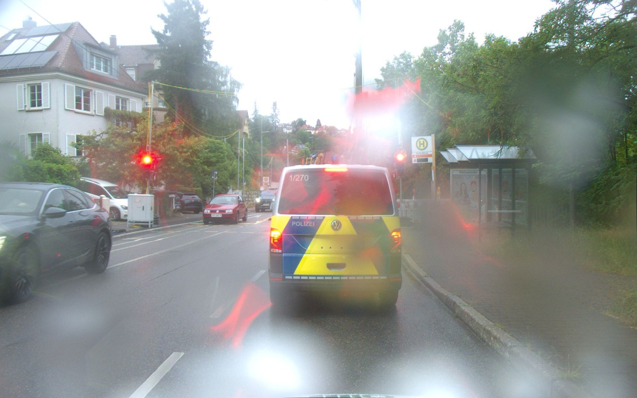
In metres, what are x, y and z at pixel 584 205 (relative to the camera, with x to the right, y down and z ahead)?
(9.87, 0.33, 20.27)

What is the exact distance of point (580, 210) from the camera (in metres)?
20.3

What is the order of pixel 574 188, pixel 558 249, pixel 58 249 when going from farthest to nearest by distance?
pixel 574 188
pixel 558 249
pixel 58 249

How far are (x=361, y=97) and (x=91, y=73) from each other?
2956cm

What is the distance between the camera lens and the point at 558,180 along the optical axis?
18599mm

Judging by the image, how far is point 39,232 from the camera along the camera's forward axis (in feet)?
25.4

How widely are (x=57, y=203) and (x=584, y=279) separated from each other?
937cm

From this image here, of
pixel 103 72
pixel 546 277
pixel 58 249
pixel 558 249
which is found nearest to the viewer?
pixel 58 249

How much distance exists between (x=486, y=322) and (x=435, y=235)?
11990 millimetres

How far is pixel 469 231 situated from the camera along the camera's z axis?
19.4 m

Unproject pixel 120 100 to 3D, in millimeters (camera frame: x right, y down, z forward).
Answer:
(-14910, -6701, 39376)

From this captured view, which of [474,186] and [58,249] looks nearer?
[58,249]

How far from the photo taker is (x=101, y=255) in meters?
10.2

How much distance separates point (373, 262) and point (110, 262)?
19.8 ft

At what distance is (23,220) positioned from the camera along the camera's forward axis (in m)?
7.90

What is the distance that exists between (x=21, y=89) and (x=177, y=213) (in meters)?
13.1

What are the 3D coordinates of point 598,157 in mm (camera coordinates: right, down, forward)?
(9851, -1323, 19207)

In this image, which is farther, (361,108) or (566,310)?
(361,108)

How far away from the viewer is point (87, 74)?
3561cm

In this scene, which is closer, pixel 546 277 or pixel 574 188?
pixel 546 277

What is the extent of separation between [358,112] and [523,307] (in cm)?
5247

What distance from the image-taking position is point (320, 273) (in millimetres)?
6964

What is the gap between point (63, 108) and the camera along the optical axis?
3387 cm
